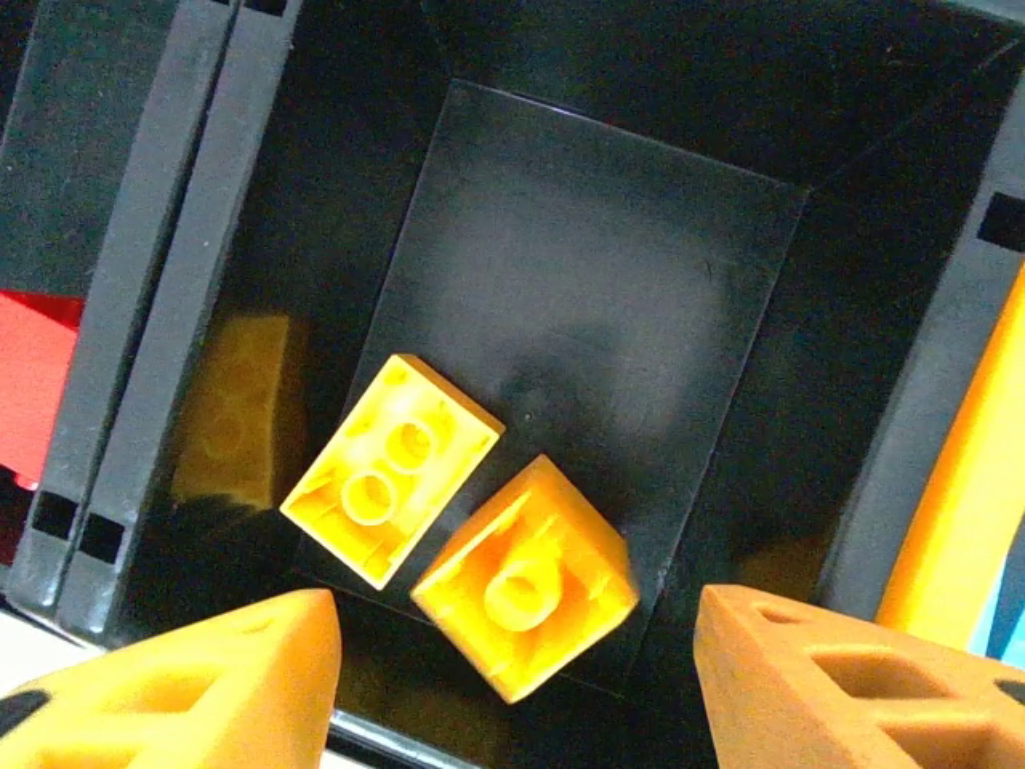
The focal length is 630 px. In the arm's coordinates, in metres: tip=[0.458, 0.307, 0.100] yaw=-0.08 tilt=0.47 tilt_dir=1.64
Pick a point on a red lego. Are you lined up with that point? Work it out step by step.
Red lego: pixel (31, 385)
Going straight down, the gripper lands at: (524, 571)
Error right in the image ≈ -0.118 m
Error up in the image ≈ 0.037 m
Image right, in the arm's axes = (cos(yaw), sin(yaw)) = (cos(-0.08), sin(-0.08)) = (0.997, -0.080)
Image up, in the arm's axes = (-sin(yaw), cos(yaw)) = (0.080, 0.997)
Move = error right · image right + error up · image up = -0.118 · (0.997, -0.080) + 0.037 · (0.080, 0.997) = (-0.115, 0.046) m
Target = tip + move = (0.458, 0.307) + (-0.115, 0.046) = (0.343, 0.353) m
Length of the move = √((-0.115)² + 0.046²) = 0.124 m
Lined up (within 0.02 m)? 0.124 ≥ 0.02, so no
